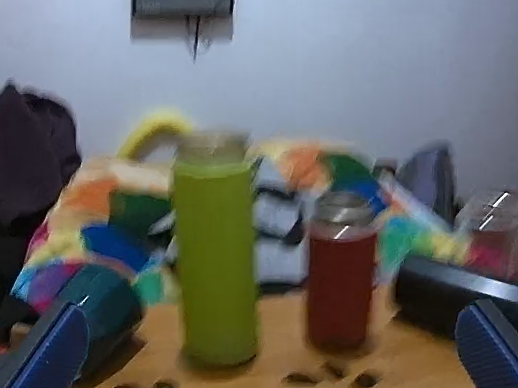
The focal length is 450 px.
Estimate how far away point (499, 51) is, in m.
2.08
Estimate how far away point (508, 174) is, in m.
2.31
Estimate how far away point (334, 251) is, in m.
0.34
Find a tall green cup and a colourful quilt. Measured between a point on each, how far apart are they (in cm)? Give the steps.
Tall green cup: pixel (210, 169), depth ~ 30.4 cm
Colourful quilt: pixel (110, 214), depth ~ 84.2 cm
Gap in the image plane ~ 29.2 cm
Depth gap = 84.2 - 30.4 = 53.8 cm
Total distance = sqrt(gap in the image plane**2 + depth gap**2) = sqrt(29.2**2 + 53.8**2) = 61.2 cm
